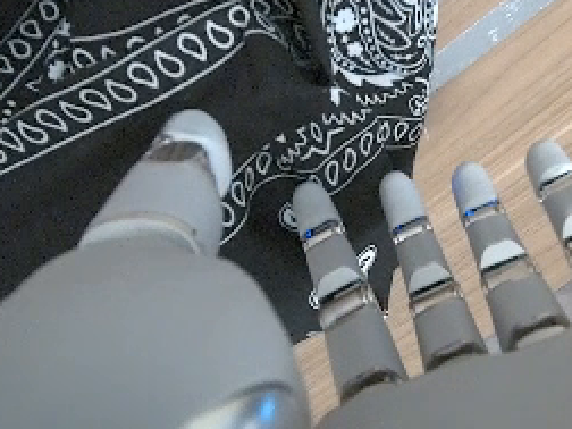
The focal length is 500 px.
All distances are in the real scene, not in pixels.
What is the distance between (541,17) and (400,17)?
0.345ft

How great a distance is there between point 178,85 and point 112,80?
2.1cm

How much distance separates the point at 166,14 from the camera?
185mm

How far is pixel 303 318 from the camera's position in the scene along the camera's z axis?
0.259 metres

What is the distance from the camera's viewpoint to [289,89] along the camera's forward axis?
0.164 meters

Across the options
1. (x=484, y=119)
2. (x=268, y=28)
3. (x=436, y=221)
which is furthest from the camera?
(x=436, y=221)

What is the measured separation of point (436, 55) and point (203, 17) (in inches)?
5.38

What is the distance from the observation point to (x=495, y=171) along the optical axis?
1.064ft

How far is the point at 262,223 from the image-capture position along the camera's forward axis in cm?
23.5

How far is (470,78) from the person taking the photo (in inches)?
10.90

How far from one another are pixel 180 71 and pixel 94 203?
57mm

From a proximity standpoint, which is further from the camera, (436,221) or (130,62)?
(436,221)

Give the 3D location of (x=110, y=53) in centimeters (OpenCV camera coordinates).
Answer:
(-5.7, -5.0, 19.2)

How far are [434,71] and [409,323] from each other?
0.661 ft

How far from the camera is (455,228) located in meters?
0.347

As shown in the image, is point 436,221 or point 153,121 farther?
point 436,221

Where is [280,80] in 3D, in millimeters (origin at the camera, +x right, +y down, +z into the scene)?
(0, -39, 166)

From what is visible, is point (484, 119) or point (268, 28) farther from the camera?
point (484, 119)

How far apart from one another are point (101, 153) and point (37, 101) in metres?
0.025

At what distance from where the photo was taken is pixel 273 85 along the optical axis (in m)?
0.166

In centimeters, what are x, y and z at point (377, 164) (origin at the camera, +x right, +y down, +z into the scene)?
(4.3, -2.1, 22.7)

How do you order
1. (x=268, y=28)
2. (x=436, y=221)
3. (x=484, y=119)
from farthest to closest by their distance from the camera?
1. (x=436, y=221)
2. (x=484, y=119)
3. (x=268, y=28)

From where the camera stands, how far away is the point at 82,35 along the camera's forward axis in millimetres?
192
